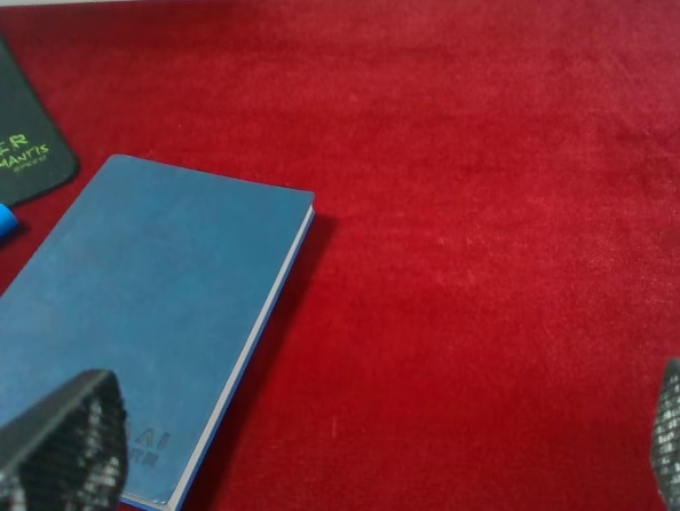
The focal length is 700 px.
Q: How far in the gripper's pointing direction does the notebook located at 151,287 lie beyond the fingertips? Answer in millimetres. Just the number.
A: 282
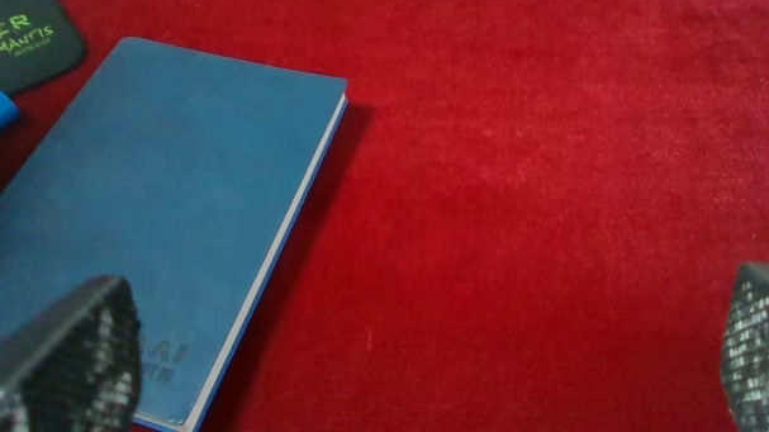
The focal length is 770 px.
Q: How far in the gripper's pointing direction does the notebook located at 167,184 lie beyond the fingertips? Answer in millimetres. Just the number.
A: 281
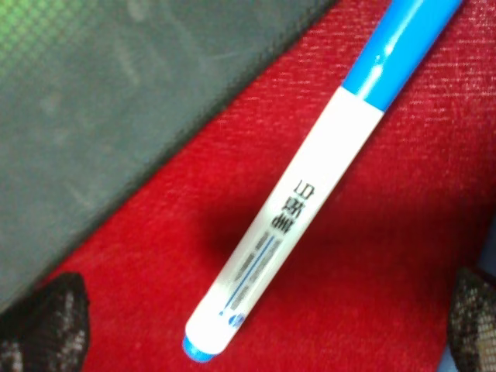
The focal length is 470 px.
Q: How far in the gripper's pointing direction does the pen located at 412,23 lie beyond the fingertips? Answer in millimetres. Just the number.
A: 33
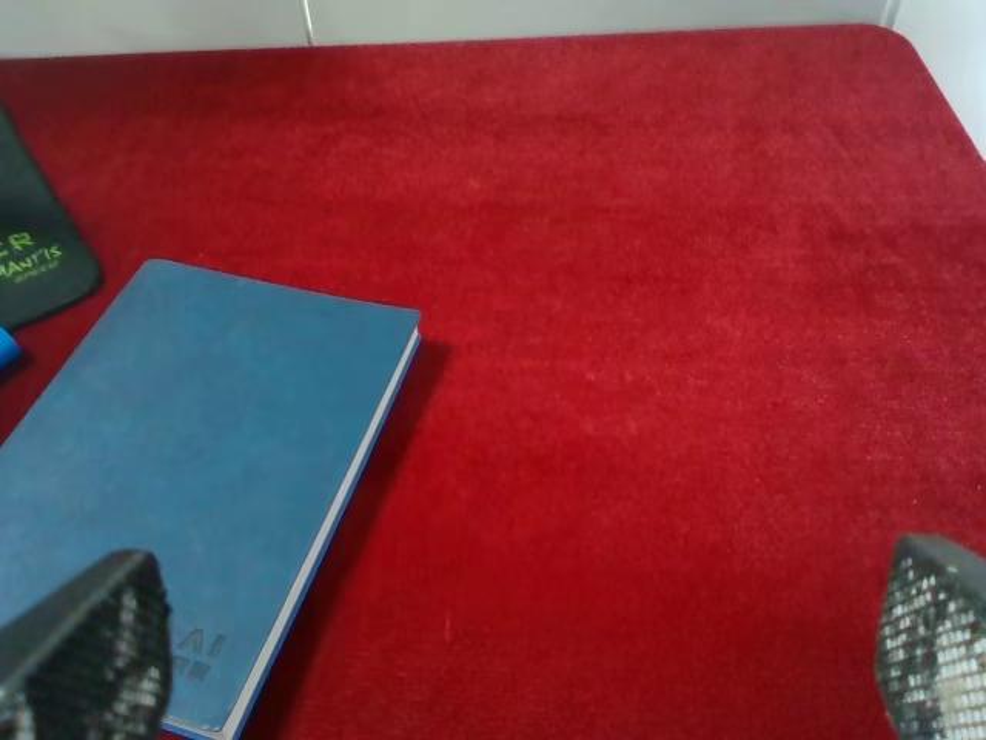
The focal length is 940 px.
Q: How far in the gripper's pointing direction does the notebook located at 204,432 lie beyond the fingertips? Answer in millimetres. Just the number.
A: 283
